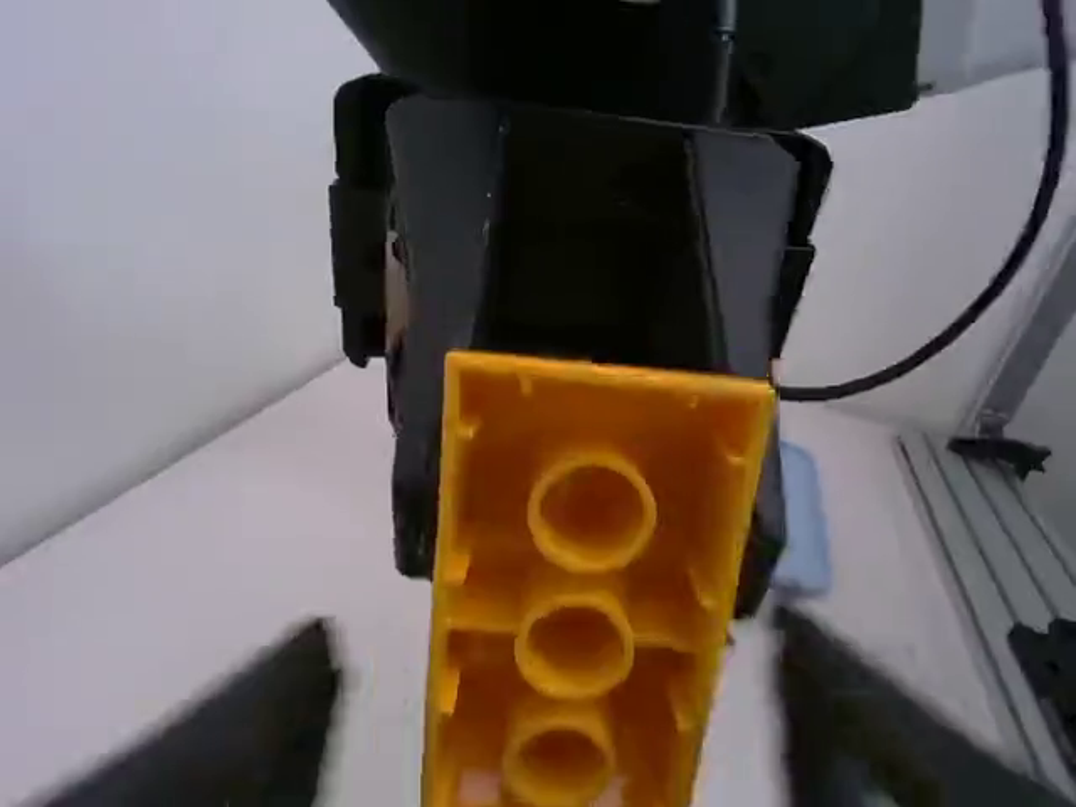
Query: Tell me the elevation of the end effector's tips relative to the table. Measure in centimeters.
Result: 27.8
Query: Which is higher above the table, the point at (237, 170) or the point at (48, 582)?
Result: point at (237, 170)
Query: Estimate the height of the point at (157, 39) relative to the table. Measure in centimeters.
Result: 31.6
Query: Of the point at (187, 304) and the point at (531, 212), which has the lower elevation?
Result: point at (187, 304)
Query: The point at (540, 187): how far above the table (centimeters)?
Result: 33.1
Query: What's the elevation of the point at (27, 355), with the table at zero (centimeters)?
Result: 12.4
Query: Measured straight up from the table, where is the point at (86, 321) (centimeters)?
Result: 13.4
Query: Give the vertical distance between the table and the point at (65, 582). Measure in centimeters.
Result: 0.0
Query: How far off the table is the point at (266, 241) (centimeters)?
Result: 15.9
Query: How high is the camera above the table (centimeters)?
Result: 35.1
